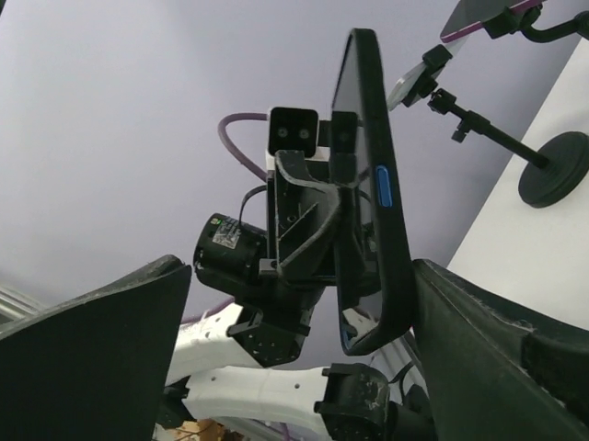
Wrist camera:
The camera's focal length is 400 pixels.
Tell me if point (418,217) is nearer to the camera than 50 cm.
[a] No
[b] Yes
[a] No

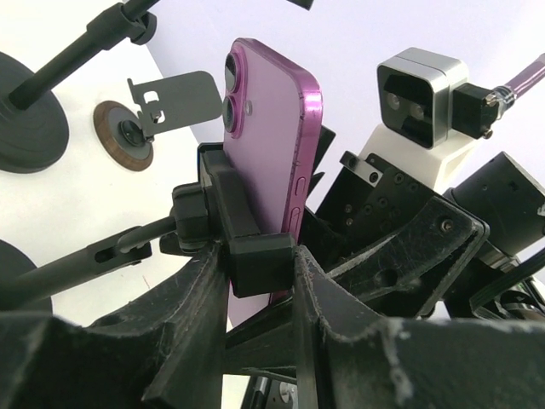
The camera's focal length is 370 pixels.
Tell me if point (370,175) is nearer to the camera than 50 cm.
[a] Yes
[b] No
[a] Yes

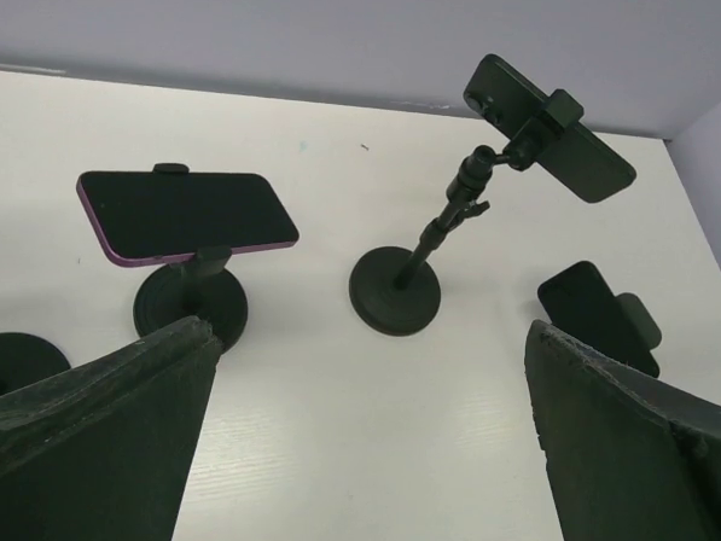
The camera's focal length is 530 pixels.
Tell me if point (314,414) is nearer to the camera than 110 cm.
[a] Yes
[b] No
[a] Yes

